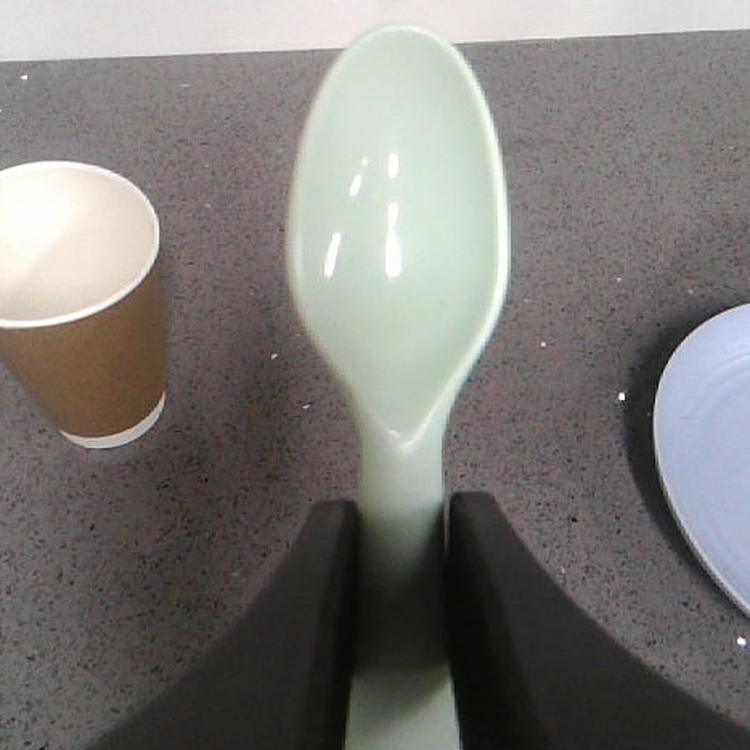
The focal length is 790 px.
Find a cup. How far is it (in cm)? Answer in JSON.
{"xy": [53, 296], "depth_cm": 37.4}
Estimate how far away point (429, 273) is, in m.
0.12
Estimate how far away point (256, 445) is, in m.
0.42
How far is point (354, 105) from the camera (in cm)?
11.9
